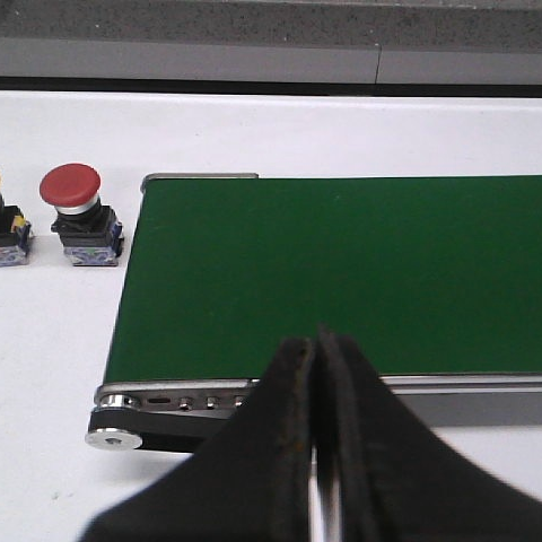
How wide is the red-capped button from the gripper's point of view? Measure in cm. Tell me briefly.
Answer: Something like 3.8 centimetres.
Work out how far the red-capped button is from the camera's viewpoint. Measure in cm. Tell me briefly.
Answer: Roughly 36.6 centimetres from the viewpoint.
